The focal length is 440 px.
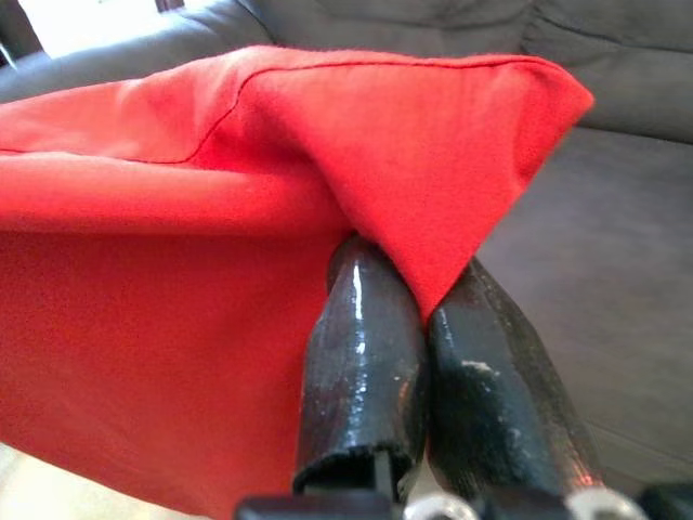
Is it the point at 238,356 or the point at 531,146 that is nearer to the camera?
the point at 531,146

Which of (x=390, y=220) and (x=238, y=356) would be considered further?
(x=238, y=356)

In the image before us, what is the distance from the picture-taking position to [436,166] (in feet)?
0.210

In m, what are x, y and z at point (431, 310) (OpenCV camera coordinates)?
(0.012, 0.008, 0.061)

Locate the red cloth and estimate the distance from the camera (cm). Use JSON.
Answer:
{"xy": [356, 142], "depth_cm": 6.6}

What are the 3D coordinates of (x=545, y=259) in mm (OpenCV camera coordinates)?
(232, 11, 504)

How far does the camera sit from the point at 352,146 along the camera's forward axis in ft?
0.216

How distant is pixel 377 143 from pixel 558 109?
28 mm

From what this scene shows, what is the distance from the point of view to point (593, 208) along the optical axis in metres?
0.553

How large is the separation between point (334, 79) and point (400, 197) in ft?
0.074

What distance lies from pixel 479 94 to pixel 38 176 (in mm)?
82

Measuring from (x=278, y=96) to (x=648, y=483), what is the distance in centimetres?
52.4

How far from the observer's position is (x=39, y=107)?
0.450ft

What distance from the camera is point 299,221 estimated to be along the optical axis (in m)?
0.081

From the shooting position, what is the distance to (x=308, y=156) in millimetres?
72

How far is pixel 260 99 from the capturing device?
0.252 ft

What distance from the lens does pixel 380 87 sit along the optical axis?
0.222 ft

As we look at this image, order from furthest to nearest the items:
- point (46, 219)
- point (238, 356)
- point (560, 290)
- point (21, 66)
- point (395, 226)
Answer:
point (21, 66)
point (560, 290)
point (238, 356)
point (46, 219)
point (395, 226)
